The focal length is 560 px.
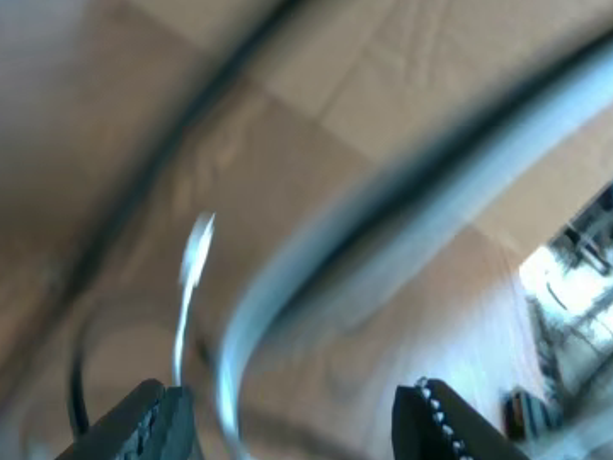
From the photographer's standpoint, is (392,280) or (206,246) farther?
(392,280)

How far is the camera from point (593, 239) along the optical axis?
2.998 metres

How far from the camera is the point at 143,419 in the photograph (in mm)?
80

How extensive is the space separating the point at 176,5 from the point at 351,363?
0.617 m

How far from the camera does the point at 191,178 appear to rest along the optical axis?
1.929 ft

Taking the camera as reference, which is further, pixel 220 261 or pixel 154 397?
pixel 220 261

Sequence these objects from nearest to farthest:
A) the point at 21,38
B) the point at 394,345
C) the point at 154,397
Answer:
the point at 154,397 < the point at 394,345 < the point at 21,38

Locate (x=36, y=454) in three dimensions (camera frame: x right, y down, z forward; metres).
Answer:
(-0.153, 0.127, 0.311)

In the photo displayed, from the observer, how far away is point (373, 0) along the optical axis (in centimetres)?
77.2

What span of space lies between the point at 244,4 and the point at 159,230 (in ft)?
1.507

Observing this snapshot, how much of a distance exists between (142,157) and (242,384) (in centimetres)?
26.8

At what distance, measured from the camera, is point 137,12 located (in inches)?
32.53

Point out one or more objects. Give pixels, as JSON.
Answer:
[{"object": "thin black strand", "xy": [79, 377]}]

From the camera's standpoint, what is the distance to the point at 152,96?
2.190ft

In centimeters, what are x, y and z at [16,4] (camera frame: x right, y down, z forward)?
(-35.3, -27.4, 65.4)

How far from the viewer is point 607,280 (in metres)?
3.063

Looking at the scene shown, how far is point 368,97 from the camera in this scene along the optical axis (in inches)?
33.17

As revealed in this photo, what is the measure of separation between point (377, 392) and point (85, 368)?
0.834ft
